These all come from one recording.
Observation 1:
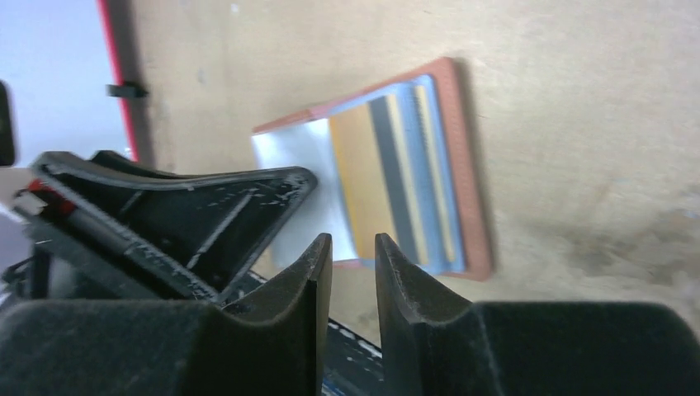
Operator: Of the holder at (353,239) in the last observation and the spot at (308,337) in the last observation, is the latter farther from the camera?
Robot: no
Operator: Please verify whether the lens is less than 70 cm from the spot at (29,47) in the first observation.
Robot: yes
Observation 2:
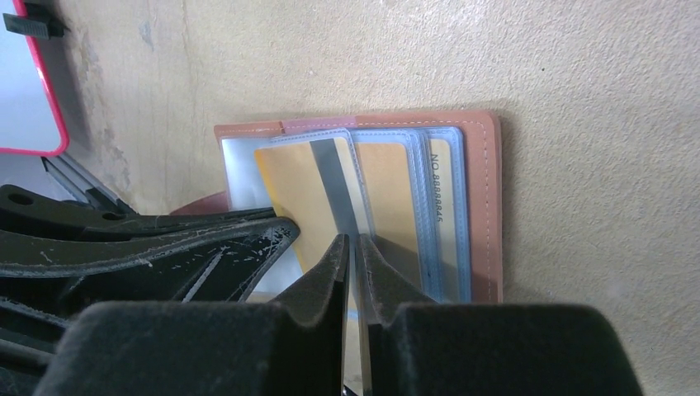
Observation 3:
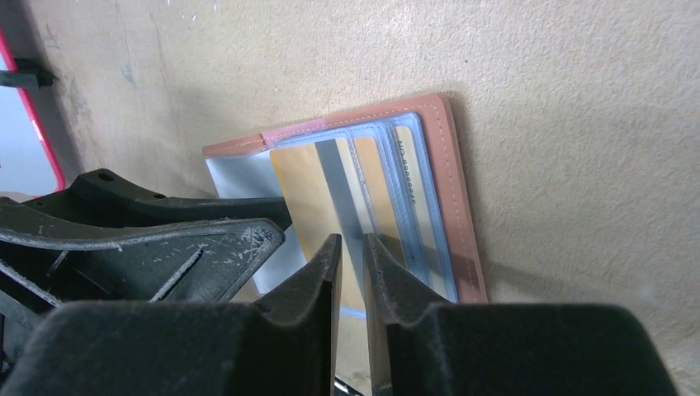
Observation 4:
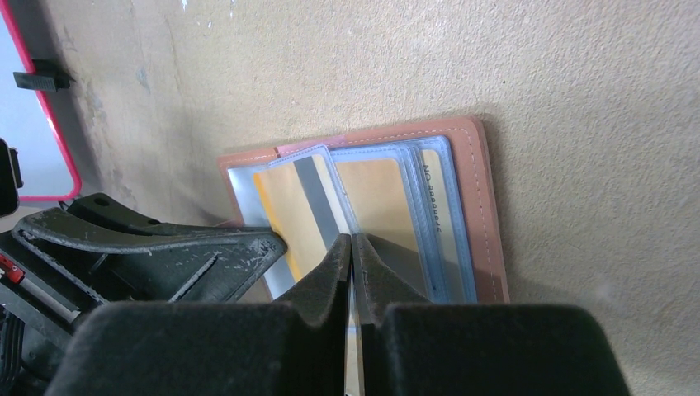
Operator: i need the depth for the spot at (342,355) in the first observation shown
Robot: 27.1 cm.
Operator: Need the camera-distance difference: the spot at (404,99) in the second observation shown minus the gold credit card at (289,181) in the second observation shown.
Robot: Around -3.8 cm, I think.
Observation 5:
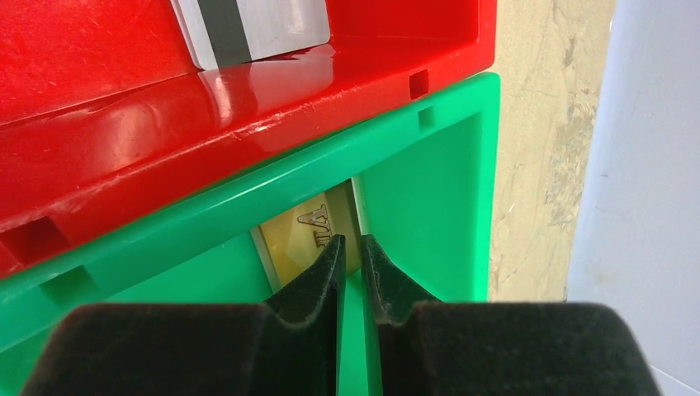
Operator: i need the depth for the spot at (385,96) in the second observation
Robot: Its depth is about 13.5 cm.
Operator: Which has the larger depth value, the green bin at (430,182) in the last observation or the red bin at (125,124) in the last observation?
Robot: Probably the green bin.
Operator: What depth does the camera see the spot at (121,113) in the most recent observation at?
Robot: 9.7 cm from the camera.
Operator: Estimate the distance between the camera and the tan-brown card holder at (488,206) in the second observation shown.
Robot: I'd estimate 11.8 cm.
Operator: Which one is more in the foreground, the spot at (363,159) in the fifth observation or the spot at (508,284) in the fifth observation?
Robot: That would be the spot at (363,159) in the fifth observation.
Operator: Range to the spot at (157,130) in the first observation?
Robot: Roughly 43.3 cm.
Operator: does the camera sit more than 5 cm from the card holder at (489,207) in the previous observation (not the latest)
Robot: yes
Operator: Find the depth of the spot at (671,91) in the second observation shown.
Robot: 8.5 cm.
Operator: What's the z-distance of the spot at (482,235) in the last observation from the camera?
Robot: About 15.1 cm from the camera.
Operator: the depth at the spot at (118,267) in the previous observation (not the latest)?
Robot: Its depth is about 18.3 cm.
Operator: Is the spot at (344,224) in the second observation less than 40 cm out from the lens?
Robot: yes
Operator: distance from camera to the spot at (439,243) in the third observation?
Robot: That's 13.9 cm.
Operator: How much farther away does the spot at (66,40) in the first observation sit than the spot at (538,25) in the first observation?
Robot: It's 25.3 cm farther away.
